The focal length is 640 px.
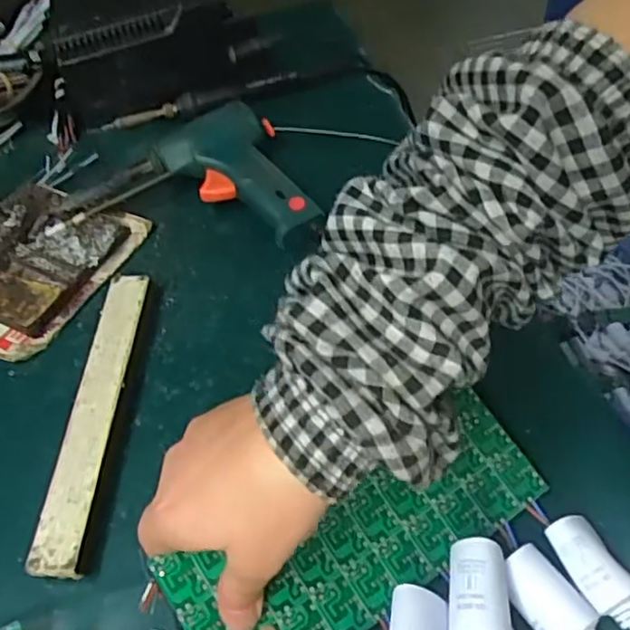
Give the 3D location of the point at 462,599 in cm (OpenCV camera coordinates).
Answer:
(6.3, 12.2, 27.5)

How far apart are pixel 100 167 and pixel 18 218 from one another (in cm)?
10.5

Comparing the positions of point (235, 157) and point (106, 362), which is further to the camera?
point (235, 157)

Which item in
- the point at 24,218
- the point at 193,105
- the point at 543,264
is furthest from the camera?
the point at 193,105

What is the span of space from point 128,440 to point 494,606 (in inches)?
8.93

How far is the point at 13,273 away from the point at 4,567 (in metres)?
0.212

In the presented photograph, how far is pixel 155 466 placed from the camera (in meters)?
0.380

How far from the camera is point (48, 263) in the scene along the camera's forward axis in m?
0.473

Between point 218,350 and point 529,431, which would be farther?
point 218,350

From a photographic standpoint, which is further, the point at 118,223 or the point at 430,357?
the point at 118,223

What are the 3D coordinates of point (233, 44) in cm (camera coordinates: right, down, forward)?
(-7.3, -24.2, 57.6)

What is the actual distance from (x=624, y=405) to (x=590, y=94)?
82.7cm

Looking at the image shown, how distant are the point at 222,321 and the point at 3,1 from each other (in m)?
1.677

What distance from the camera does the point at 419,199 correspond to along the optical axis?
24.8 centimetres

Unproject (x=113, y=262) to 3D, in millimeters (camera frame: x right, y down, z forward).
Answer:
(-150, -39, 479)

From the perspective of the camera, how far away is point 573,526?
313 millimetres

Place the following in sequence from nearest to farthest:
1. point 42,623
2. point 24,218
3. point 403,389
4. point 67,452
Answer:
1. point 403,389
2. point 42,623
3. point 67,452
4. point 24,218

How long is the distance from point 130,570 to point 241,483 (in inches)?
5.35

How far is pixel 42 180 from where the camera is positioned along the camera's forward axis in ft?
1.743

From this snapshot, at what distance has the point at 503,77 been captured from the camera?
0.248 meters

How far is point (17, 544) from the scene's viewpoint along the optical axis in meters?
0.355

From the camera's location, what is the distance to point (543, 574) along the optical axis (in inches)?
11.89

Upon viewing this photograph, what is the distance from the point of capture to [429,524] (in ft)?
1.078
